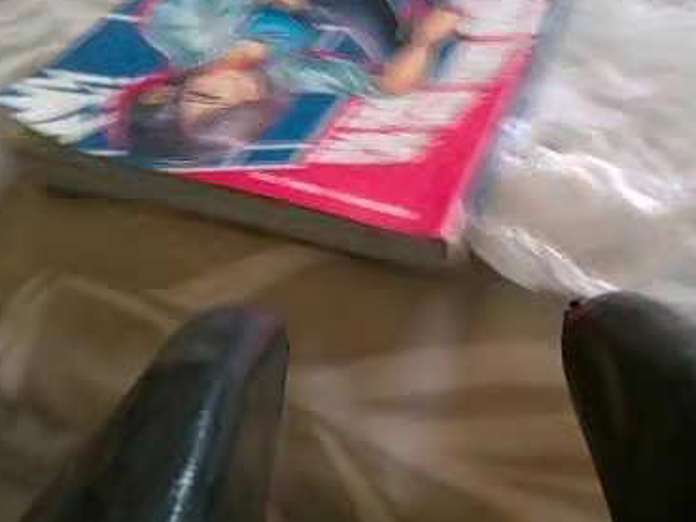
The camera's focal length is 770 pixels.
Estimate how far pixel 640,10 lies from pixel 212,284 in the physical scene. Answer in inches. ~8.3 inches.
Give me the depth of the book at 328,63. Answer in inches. ~10.4 inches.
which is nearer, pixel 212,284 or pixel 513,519 Pixel 513,519.
